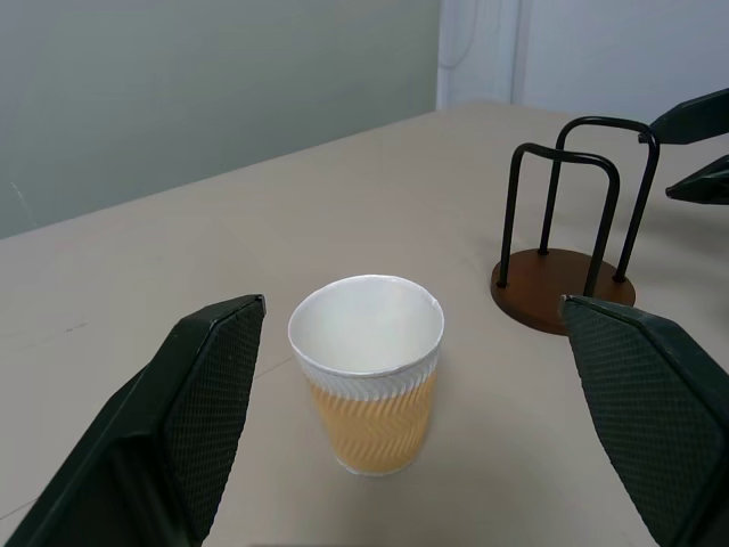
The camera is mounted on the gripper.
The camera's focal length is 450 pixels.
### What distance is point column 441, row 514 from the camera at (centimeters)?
Roughly 21.3 centimeters.

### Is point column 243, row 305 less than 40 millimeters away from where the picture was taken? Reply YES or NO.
NO.

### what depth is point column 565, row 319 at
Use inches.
Roughly 4.1 inches.

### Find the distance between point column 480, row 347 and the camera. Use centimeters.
Roughly 30.5 centimeters.

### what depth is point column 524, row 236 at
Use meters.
Roughly 0.417 meters.

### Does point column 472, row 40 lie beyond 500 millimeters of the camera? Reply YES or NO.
YES.

